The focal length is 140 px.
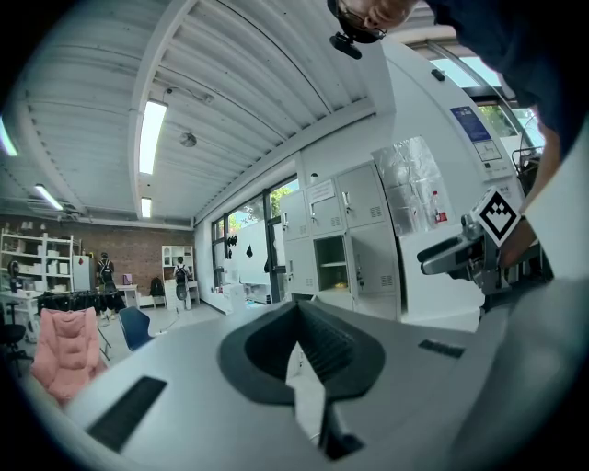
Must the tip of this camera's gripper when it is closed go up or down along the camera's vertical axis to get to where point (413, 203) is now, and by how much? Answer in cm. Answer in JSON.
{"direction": "up", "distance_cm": 25.5}

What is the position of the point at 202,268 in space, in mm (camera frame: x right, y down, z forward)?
(-2756, 1026, 3711)

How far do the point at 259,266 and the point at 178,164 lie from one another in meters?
2.316

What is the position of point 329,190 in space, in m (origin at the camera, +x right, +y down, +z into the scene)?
(0.271, -0.340, 1.045)

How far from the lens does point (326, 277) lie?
1.151 m

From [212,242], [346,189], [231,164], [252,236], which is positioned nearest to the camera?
[346,189]

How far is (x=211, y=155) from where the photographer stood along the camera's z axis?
1.787 m

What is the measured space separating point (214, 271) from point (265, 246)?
241.4 centimetres

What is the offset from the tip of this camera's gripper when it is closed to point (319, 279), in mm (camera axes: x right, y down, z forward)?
(195, 305, 958)

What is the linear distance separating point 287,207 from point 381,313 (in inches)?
44.51

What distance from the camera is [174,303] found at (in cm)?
287.0

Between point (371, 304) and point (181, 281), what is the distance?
4.284 metres

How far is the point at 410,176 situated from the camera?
0.752m

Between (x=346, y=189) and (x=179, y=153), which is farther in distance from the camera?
(x=179, y=153)

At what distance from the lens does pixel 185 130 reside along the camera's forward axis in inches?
45.60

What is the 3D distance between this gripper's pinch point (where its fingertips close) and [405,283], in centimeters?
91.4

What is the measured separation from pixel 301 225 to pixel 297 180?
1326 mm

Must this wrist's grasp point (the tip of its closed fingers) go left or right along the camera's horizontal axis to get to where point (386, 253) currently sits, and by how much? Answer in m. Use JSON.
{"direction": "right", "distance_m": 0.572}

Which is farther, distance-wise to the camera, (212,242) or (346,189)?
(212,242)

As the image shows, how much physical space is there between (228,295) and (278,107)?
2.796 m

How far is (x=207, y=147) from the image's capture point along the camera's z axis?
5.319 feet

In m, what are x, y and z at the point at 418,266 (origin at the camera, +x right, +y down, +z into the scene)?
(0.696, 0.181, 0.621)

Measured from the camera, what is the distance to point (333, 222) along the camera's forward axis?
1012mm

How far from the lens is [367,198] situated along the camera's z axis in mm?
868

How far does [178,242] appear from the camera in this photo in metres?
3.733

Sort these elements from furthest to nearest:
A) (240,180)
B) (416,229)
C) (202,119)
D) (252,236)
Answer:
(252,236) → (240,180) → (202,119) → (416,229)
